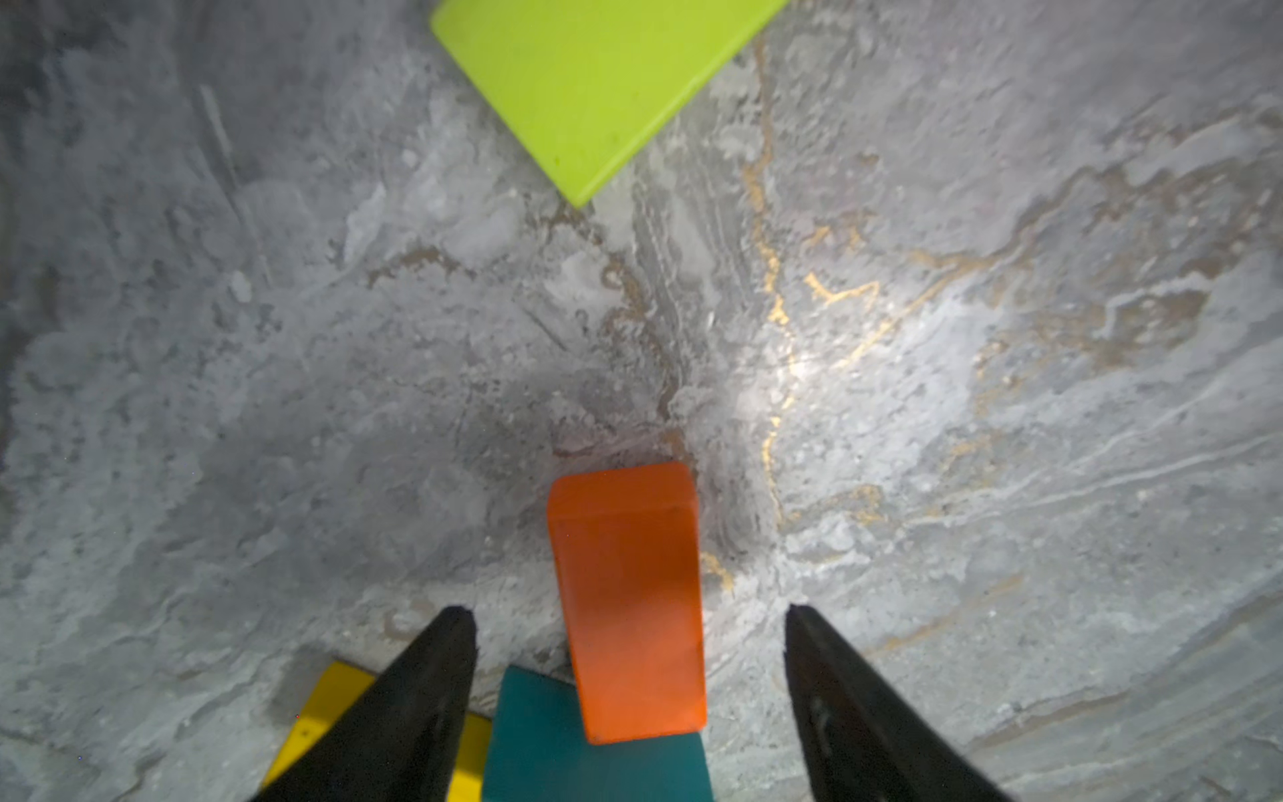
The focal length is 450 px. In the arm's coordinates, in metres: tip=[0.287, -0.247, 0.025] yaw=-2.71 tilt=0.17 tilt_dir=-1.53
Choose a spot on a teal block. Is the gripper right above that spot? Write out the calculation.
Teal block: at (541, 751)
Spot straight below the gripper: (632, 633)
Gap right in the picture ≈ -0.021 m
Gap up in the picture ≈ -0.029 m
Picture right, in the arm's axes = (cos(yaw), sin(yaw)) = (cos(-2.71), sin(-2.71)) = (-0.908, -0.418)
Picture up, in the arm's axes = (-sin(yaw), cos(yaw)) = (0.418, -0.908)
Move = gap right × picture right + gap up × picture up = -0.021 × (-0.908, -0.418) + (-0.029) × (0.418, -0.908) = (0.007, 0.035) m
New position = tip + move = (0.287, -0.247) + (0.007, 0.035) = (0.294, -0.212) m
Distance to move = √(0.007² + 0.035²) = 0.036 m
Lined up (within 0.02 m)? 0.036 ≥ 0.02, so no
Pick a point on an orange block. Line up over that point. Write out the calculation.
Orange block: at (625, 555)
Spot straight below the gripper: (632, 633)
Gap right in the picture ≈ -0.002 m
Gap up in the picture ≈ 0.021 m
Picture right, in the arm's axes = (cos(yaw), sin(yaw)) = (cos(-2.71), sin(-2.71)) = (-0.908, -0.418)
Picture up, in the arm's axes = (-sin(yaw), cos(yaw)) = (0.418, -0.908)
Move = gap right × picture right + gap up × picture up = -0.002 × (-0.908, -0.418) + 0.021 × (0.418, -0.908) = (0.011, -0.018) m
New position = tip + move = (0.287, -0.247) + (0.011, -0.018) = (0.298, -0.265) m
Distance to move = √(0.011² + (-0.018)²) = 0.021 m
Lined up already (within 0.02 m)? 0.021 ≥ 0.02, so no
